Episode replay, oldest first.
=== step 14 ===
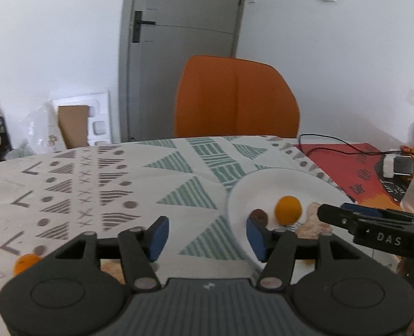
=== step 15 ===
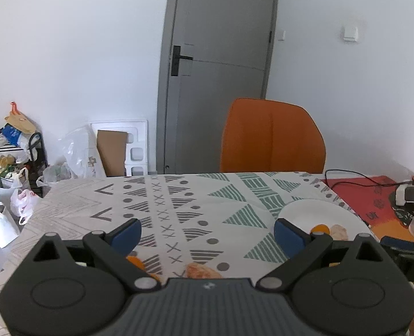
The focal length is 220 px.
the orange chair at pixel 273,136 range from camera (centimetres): 83.0
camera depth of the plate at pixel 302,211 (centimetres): 38.2
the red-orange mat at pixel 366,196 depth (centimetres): 51.8
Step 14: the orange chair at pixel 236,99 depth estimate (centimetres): 72.4
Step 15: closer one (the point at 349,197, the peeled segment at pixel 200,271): peeled segment at pixel 200,271
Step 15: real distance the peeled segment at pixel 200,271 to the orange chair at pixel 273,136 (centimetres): 68.5
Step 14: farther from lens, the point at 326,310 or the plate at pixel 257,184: plate at pixel 257,184
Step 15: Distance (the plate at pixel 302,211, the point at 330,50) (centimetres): 110.4
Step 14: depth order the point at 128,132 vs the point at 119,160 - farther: point at 128,132
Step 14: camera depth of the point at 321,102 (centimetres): 90.0
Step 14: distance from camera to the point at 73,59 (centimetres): 113.1
